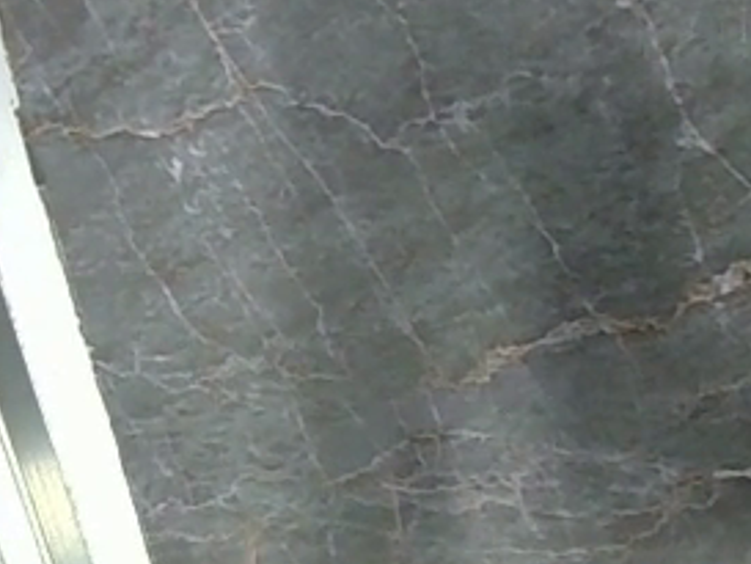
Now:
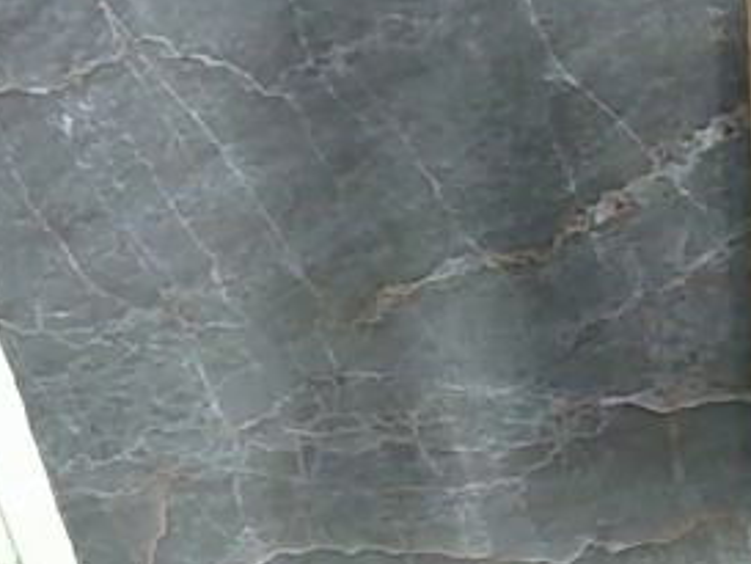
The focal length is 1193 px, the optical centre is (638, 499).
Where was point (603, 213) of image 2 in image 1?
[730, 283]
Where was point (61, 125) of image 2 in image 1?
[171, 169]
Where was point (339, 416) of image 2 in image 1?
[440, 474]
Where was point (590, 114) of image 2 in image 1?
[722, 181]
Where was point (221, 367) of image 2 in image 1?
[321, 419]
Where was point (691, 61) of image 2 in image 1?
out of view
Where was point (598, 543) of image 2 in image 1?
out of view
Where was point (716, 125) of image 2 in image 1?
out of view
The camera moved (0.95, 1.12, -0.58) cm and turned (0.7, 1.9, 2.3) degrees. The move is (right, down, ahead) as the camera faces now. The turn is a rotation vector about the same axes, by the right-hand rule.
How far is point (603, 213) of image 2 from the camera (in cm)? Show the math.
Match in image 1: (730, 283)
Lens distortion: small
Corrected for the turn = (730, 283) rotated by (-0.7, -1.9, -2.3) degrees = (682, 296)
Disparity in y = 296 - 213 = 83 px
Pixels from centre = 296 - 499 = -203 px
Depth = (focal length · move down - pixels from centre · move ahead) / disparity = (1193 · 1.12 - (-203) · (-0.58)) / 83 = (1336.16 - 117.74) / 83 = 1218.42 / 83 = 14.7 cm
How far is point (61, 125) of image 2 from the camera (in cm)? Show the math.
Match in image 1: (171, 169)
Lens distortion: small
Corrected for the turn = (171, 169) rotated by (-0.7, -1.9, -2.3) degrees = (114, 200)
Disparity in y = 200 - 125 = 75 px
Pixels from centre = 200 - 499 = -299 px
Depth = (focal length · move down - pixels from centre · move ahead) / disparity = (1193 · 1.12 - (-299) · (-0.58)) / 75 = (1336.16 - 173.42) / 75 = 1162.74 / 75 = 15.5 cm
